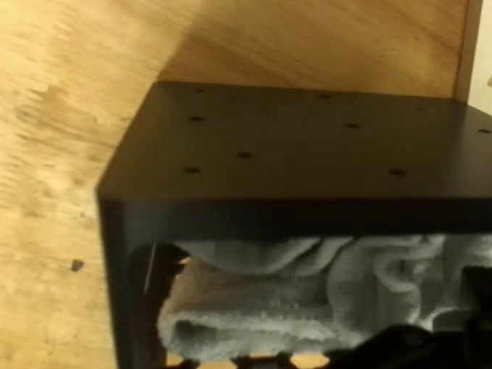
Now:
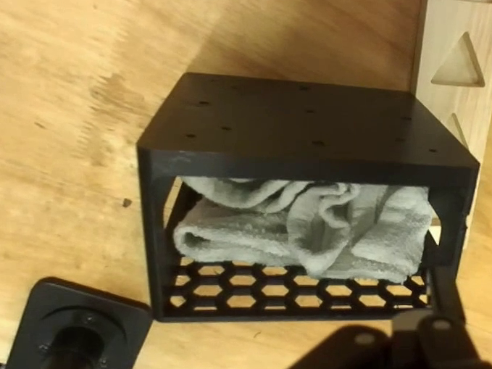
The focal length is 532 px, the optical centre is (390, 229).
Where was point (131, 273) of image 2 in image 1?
[87, 360]
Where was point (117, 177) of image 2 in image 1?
[61, 231]
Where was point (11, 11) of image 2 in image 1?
out of view
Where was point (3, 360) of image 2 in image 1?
out of view
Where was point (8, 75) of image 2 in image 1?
out of view
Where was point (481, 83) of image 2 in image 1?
out of view
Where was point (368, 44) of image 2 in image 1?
[404, 37]
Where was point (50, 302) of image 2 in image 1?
out of view
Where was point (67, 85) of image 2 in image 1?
out of view
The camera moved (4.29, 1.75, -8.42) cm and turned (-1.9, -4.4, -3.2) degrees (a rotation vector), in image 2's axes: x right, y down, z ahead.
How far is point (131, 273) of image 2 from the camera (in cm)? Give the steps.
Same point in image 1: (87, 360)
Lens distortion: small
Without the rotation = (87, 360) rotated by (1.9, 4.4, 3.2) degrees = (135, 322)
Shift in y = 322 - 273 = 49 px
Pixels from centre = 322 - 229 = 93 px
Depth = (focal length × move down - pixels from centre × move ahead) / shift = (532 × 1.75 - 93 × (-8.42)) / 49 = (931 - (-783.06)) / 49 = 1714.06 / 49 = 35.0 cm
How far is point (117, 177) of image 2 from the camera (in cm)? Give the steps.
Same point in image 1: (61, 231)
Lens distortion: small
Without the rotation = (61, 231) rotated by (1.9, 4.4, 3.2) degrees = (116, 197)
Shift in y = 197 - 177 = 20 px
Pixels from centre = 197 - 229 = -32 px
Depth = (focal length × move down - pixels from centre × move ahead) / shift = (532 × 1.75 - (-32) × (-8.42)) / 20 = (931 - 269.44) / 20 = 661.56 / 20 = 33.1 cm
